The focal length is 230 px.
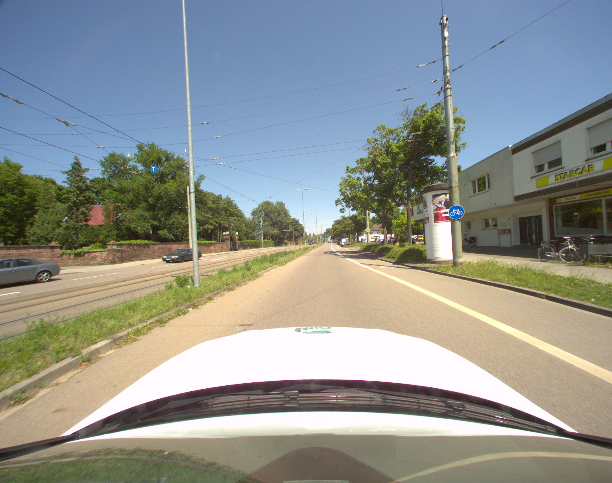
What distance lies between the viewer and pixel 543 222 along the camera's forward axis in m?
15.0

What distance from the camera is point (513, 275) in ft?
24.4

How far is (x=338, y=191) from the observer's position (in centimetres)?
2491

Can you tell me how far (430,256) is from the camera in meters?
12.1

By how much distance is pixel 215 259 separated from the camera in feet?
89.7

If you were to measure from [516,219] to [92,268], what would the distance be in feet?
112

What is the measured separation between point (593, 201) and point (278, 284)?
20.1 m

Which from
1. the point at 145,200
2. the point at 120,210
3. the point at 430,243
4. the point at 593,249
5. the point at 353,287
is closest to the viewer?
the point at 353,287

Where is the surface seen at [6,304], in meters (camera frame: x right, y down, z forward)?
(-10.04, 2.10, 7.56)

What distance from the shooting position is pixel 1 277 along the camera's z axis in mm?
10944

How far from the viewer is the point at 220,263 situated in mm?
20001

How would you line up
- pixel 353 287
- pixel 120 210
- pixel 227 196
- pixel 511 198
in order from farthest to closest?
pixel 227 196
pixel 120 210
pixel 511 198
pixel 353 287

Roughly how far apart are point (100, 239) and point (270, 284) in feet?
147

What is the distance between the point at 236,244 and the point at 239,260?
30449mm

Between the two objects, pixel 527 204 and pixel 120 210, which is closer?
pixel 527 204

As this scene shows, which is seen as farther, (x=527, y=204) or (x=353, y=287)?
(x=527, y=204)

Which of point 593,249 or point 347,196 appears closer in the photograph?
point 593,249

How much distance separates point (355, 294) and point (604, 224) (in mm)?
18969

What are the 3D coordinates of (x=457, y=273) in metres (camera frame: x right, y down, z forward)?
(5.75, 1.27, 8.91)

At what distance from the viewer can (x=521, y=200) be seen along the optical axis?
14.9 meters

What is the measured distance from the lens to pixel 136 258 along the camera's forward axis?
25321 mm

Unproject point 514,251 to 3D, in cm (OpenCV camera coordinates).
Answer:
(1236, 71, 1384)

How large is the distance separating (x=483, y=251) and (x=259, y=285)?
1554 cm
